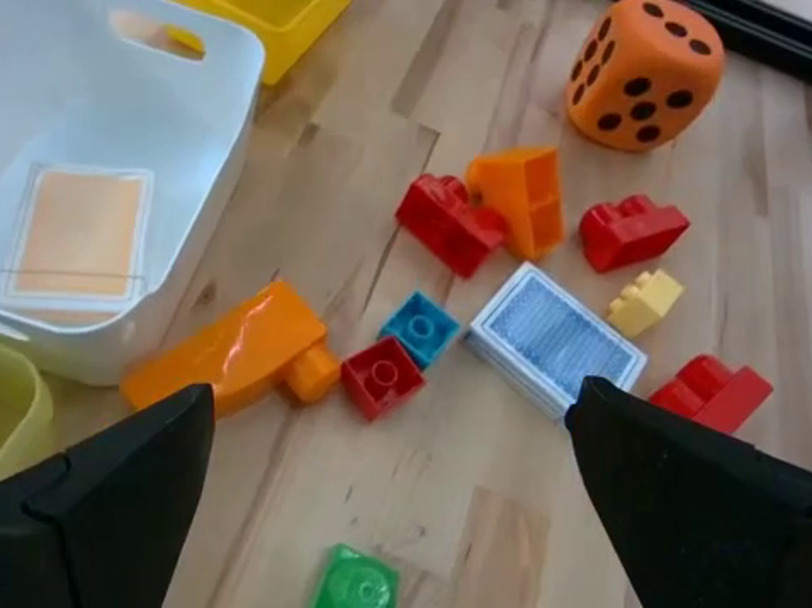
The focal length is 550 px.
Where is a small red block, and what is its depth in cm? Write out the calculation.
Position in the image: (381, 376)
Edge pixels: (350, 395), (410, 360)
Size in pixels = √((410 - 350)² + (395 - 360)²) = 69 px
Physical size ≈ 3.6 cm
Depth = focal length × physical size / size in pixels = 550 × 3.6 / 69 = 28.7 cm
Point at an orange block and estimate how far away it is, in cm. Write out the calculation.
Position in the image: (513, 180)
Edge pixels: (510, 152), (521, 257)
Size in pixels = √((521 - 510)² + (257 - 152)²) = 106 px
Physical size ≈ 6.6 cm
Depth = focal length × physical size / size in pixels = 550 × 6.6 / 106 = 34.2 cm
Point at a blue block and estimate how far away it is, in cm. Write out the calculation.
Position in the image: (423, 326)
Edge pixels: (396, 311), (443, 348)
Size in pixels = √((443 - 396)² + (348 - 311)²) = 60 px
Physical size ≈ 3.2 cm
Depth = focal length × physical size / size in pixels = 550 × 3.2 / 60 = 29.3 cm
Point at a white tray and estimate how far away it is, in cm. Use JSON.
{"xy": [29, 90], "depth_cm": 31.5}
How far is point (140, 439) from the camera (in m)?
0.080
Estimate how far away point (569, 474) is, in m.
0.296
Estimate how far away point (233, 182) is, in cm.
32.4
